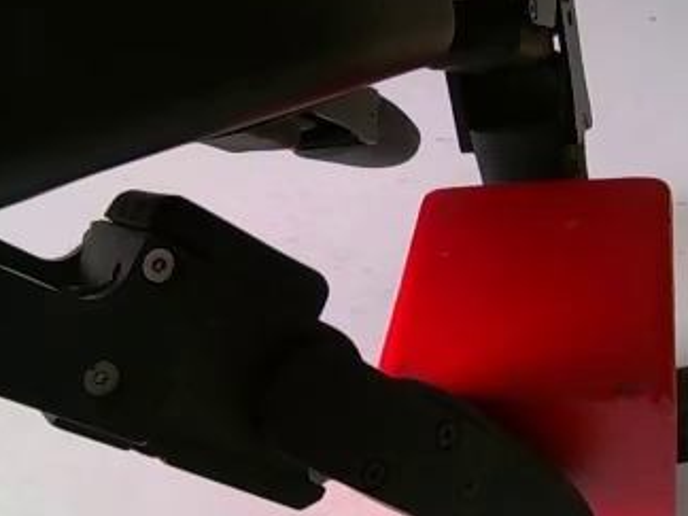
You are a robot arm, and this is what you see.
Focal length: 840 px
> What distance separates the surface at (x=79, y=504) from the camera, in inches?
The surface at (x=79, y=504) sits about 7.1 in away.
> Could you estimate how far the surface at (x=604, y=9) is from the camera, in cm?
It's roughly 36.5 cm from the lens.
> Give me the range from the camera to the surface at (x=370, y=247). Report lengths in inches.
Roughly 9.6 in from the viewpoint.
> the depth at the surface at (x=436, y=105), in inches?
Roughly 12.1 in from the viewpoint.
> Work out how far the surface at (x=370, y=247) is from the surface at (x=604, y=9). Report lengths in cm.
~19.6 cm
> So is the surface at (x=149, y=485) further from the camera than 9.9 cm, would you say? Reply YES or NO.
YES
